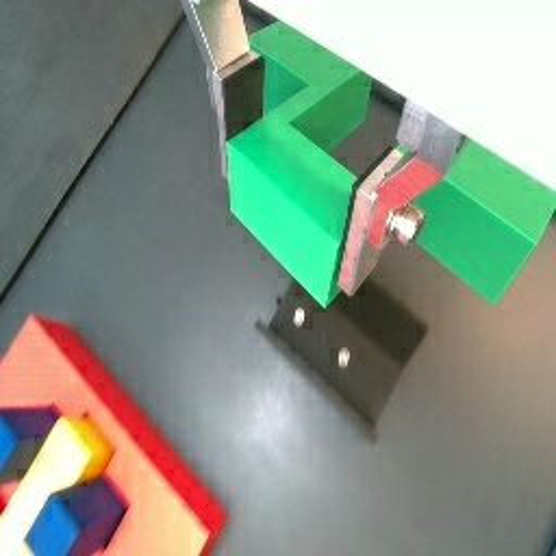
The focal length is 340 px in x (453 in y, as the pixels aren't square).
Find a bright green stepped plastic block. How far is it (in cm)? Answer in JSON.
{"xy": [287, 187], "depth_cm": 14.4}
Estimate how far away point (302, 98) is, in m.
0.18
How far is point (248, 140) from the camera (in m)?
0.16
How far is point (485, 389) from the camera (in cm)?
30.1
